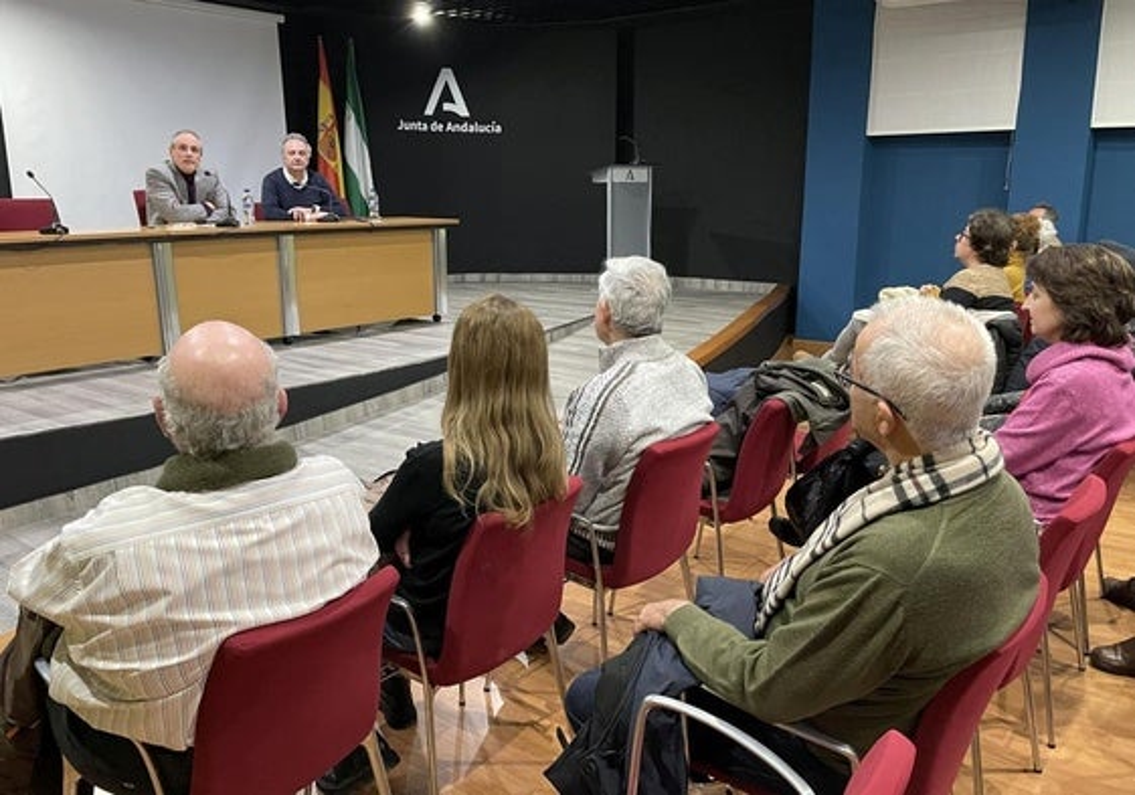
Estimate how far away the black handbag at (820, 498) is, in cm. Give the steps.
Edge pixels: (773, 535), (874, 447)
Real size ≈ 36.0 cm
Size in the image = √((874 − 773)² + (535 − 447)²) = 134 px
Focal length ≈ 890 px
Depth = focal length × real size / size in the image = 890 × 36.0 / 134 = 239.1 cm
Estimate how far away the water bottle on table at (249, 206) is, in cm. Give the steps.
Edge pixels: (247, 188), (249, 225)
Real size ≈ 29.4 cm
Size in the image = √((249 − 247)² + (225 − 188)²) = 37 px
Depth = focal length × real size / size in the image = 890 × 29.4 / 37 = 707.2 cm
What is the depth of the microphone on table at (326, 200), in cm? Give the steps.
Edge pixels: (325, 184), (325, 221)
Real size ≈ 27.8 cm
Size in the image = 221 − 184 = 37 px
Depth = focal length × real size / size in the image = 890 × 27.8 / 37 = 668.7 cm
